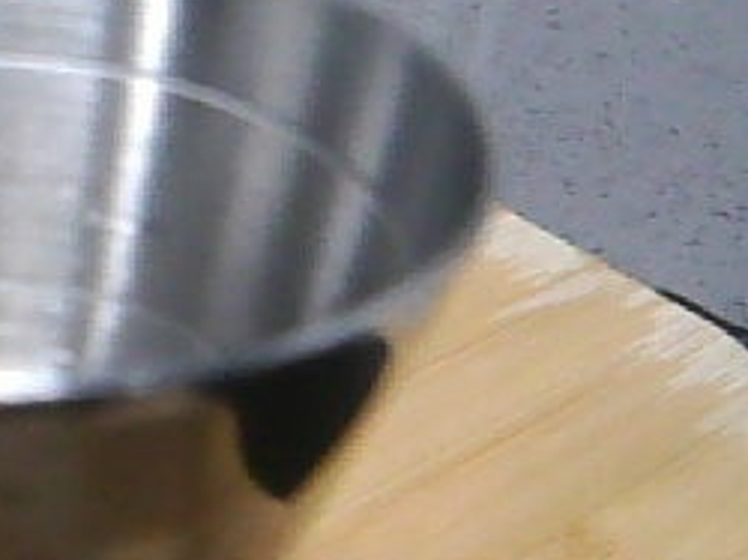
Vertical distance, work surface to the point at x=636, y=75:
0 millimeters
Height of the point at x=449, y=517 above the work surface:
18 millimeters
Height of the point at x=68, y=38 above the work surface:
126 millimeters
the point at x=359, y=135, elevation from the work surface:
121 millimeters
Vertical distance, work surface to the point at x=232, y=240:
112 millimeters
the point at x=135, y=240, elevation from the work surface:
111 millimeters
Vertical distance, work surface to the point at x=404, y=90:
124 millimeters
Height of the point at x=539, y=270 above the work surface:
18 millimeters
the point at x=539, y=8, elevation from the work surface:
0 millimeters
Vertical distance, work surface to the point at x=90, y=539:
120 millimeters
